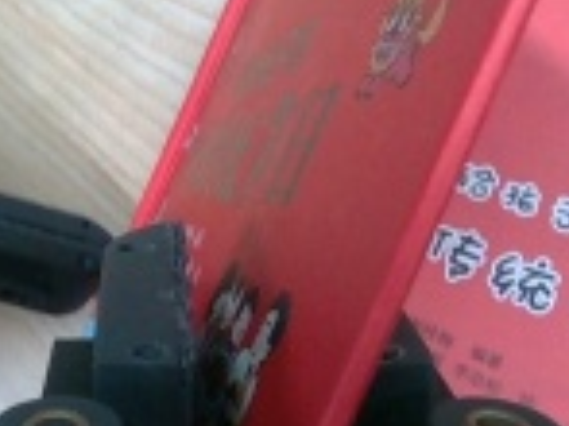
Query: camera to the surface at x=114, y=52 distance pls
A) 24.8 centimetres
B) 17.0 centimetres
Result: A) 24.8 centimetres
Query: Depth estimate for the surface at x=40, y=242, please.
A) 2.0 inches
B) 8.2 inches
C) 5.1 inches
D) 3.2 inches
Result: B) 8.2 inches
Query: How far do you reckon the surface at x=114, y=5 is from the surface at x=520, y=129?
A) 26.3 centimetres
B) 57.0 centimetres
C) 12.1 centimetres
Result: C) 12.1 centimetres
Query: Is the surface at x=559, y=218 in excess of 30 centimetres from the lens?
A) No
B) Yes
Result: A) No
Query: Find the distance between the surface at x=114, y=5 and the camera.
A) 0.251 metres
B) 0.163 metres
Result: A) 0.251 metres
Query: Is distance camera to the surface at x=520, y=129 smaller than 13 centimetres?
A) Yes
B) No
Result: B) No
